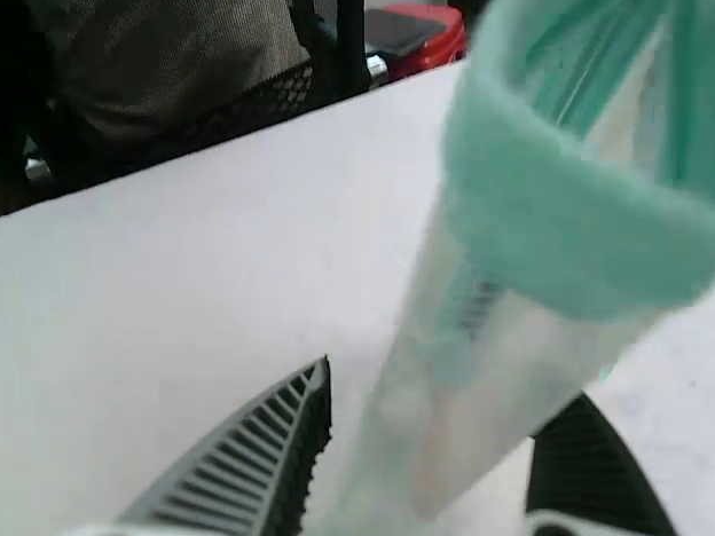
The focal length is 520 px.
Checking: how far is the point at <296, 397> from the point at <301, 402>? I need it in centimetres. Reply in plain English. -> Measured in 3D, the distance from the point at <296, 397> to the point at <301, 402> is 0.2 centimetres.
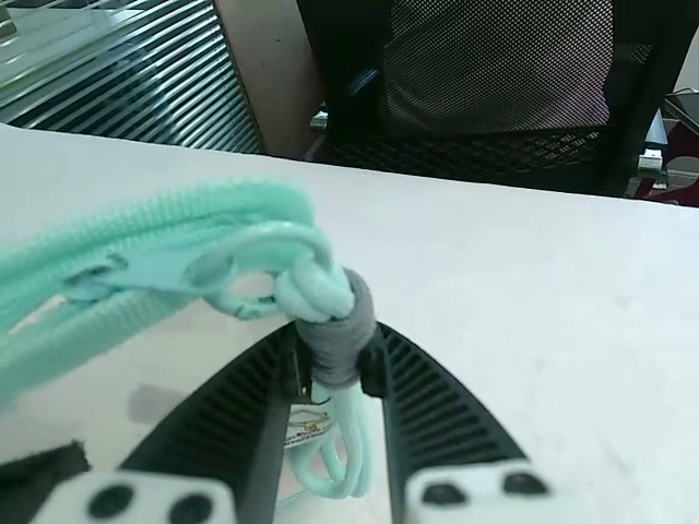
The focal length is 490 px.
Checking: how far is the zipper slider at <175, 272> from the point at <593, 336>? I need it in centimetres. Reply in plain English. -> Measured in 3D, the distance from the zipper slider at <175, 272> to the point at <593, 336> is 28.4 centimetres.
